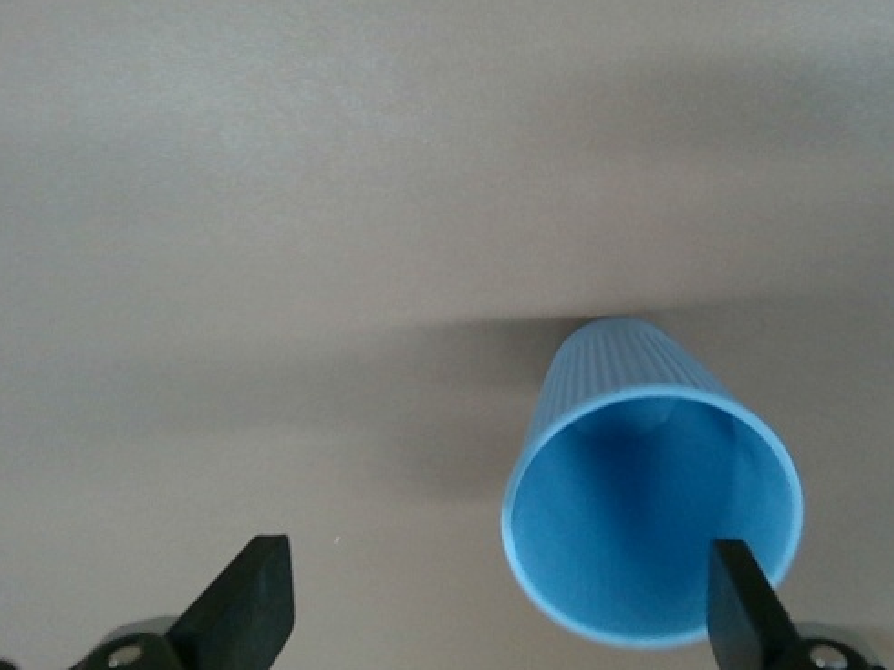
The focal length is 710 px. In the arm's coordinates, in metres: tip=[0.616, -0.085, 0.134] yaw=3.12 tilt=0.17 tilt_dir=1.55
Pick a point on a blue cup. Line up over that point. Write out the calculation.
Blue cup: pixel (644, 464)
Spot straight below the gripper: (504, 529)
Offset right in the image ~ 0.051 m
Offset up in the image ~ -0.030 m (measured in the arm's xy plane; from this camera angle, the point appears above the landing spot)
Image right, in the arm's axes = (cos(yaw), sin(yaw)) = (cos(3.12), sin(3.12)) = (-1.000, 0.022)
Image up, in the arm's axes = (-sin(yaw), cos(yaw)) = (-0.022, -1.000)
Move = offset right * image right + offset up * image up = 0.051 * (-1.000, 0.022) + (-0.030) * (-0.022, -1.000) = (-0.050, 0.031) m
Target = tip + move = (0.616, -0.085) + (-0.050, 0.031) = (0.566, -0.054) m
Length of the move = sqrt((-0.050)**2 + 0.031**2) = 0.059 m
Lined up already (within 0.02 m)? 0.059 >= 0.02, so no
